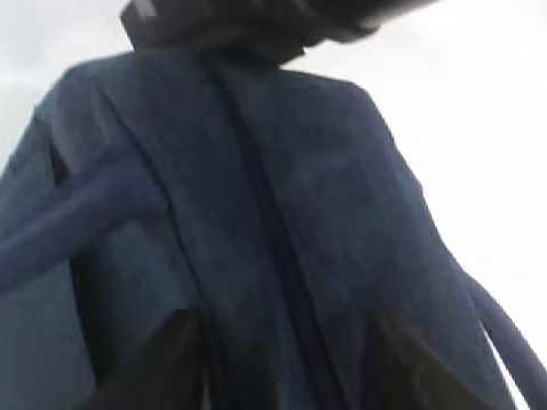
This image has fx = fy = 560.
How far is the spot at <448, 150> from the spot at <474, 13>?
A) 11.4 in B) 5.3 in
B)
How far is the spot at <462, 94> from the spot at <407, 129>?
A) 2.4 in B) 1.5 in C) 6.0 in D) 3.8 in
A)
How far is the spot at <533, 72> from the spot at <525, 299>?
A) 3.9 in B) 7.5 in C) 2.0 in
B)
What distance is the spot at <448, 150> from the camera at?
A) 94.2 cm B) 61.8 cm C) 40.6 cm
C)
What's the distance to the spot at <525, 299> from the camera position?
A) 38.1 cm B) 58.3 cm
A)
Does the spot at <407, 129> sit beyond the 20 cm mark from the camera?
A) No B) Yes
B)
